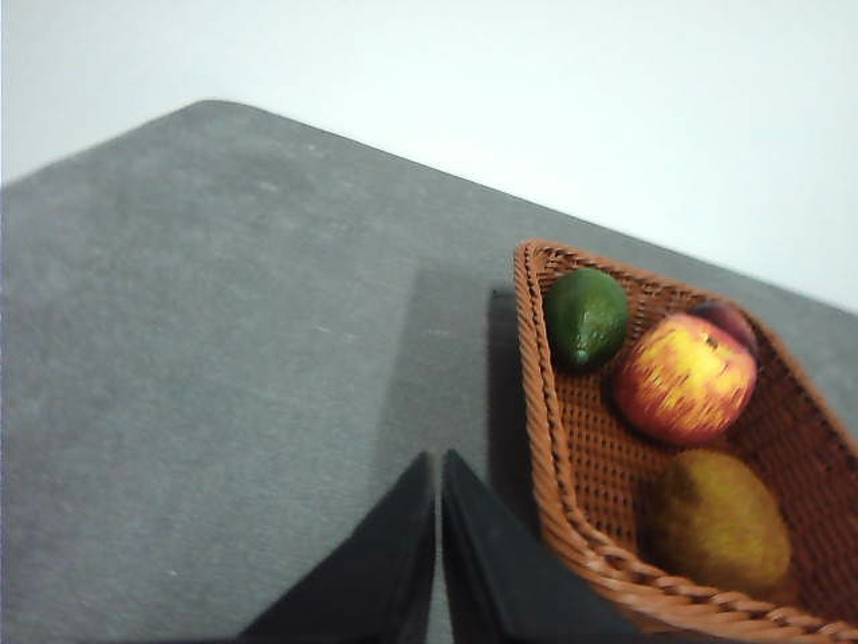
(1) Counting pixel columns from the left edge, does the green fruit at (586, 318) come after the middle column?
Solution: yes
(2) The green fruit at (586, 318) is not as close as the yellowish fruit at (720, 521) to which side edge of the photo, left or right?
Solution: right
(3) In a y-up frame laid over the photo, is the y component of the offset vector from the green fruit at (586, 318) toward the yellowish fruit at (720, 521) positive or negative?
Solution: negative
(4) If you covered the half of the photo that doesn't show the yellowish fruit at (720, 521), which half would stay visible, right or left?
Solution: right
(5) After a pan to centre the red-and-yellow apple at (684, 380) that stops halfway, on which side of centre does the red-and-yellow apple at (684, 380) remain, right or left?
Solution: right
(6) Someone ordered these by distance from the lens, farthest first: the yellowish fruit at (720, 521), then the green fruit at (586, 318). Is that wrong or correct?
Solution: wrong
